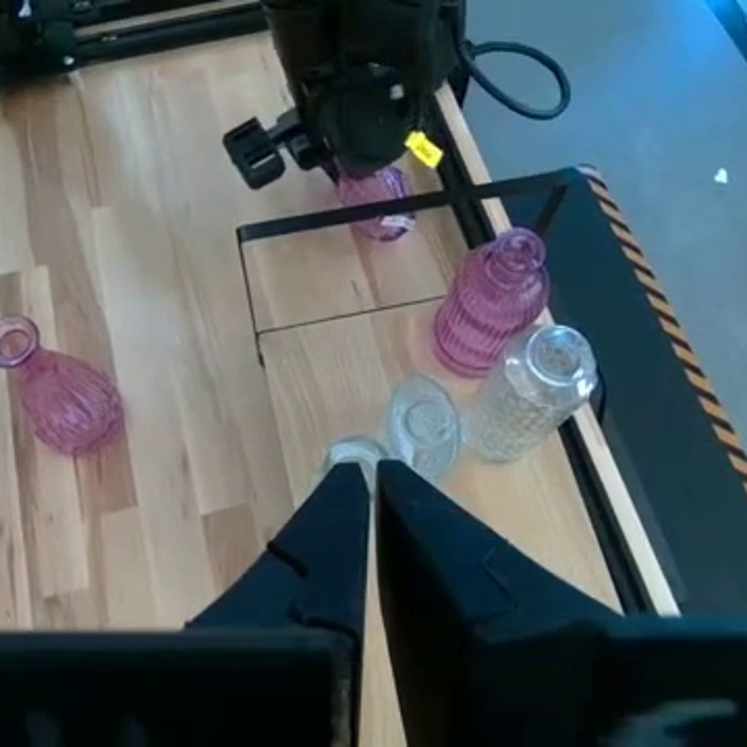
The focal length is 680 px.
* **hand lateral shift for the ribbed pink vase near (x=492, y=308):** right: 10.6 centimeters
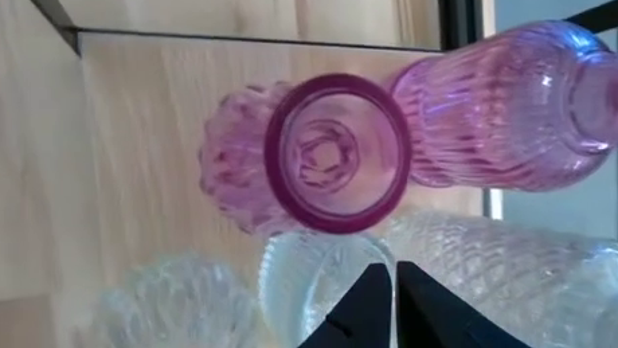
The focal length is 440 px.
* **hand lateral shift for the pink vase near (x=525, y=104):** right: 4.6 centimeters
